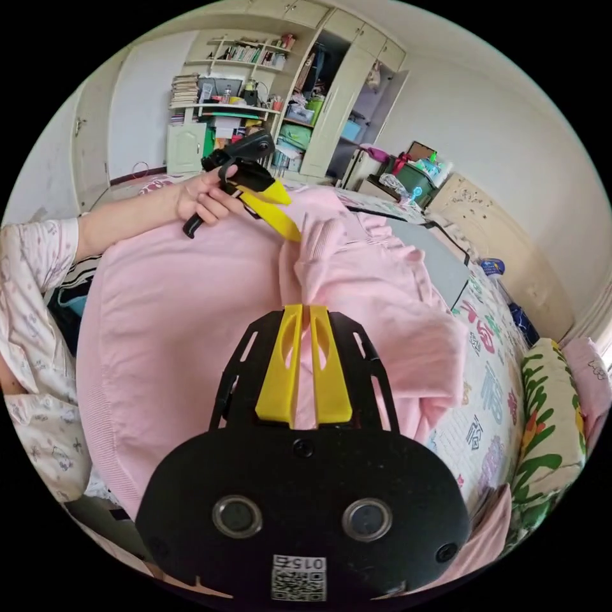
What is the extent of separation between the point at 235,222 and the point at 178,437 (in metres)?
0.390

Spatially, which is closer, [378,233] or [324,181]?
[378,233]

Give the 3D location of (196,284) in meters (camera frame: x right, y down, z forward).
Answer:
(-0.162, -0.038, 0.239)

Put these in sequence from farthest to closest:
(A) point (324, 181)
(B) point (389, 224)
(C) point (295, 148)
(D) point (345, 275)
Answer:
(A) point (324, 181) → (C) point (295, 148) → (B) point (389, 224) → (D) point (345, 275)

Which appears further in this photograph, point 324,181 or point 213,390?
point 324,181

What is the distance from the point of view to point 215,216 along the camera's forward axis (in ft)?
0.888

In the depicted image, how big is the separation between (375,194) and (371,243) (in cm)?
179.3

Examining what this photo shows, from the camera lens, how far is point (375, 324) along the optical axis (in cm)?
27.6

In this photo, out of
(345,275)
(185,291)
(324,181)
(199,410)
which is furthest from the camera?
(324,181)

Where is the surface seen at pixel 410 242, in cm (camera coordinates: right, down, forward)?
(46.9, -30.4, 69.9)

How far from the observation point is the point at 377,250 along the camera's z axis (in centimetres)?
45.7

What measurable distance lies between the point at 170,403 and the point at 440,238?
1761 mm

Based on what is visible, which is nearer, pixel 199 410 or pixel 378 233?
pixel 199 410

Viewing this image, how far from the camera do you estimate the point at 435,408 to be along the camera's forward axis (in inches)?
8.71

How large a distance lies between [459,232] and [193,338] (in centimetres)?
234.0

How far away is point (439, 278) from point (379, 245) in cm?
30.3

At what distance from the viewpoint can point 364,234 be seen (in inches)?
19.80

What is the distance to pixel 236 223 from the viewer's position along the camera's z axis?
0.347 metres

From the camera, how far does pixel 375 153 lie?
1685 mm

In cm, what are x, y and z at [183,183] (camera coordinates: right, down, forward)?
(-22.7, -23.4, 23.9)

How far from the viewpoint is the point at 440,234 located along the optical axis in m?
1.259

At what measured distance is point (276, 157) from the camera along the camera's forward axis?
6.673ft

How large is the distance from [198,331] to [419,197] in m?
2.454
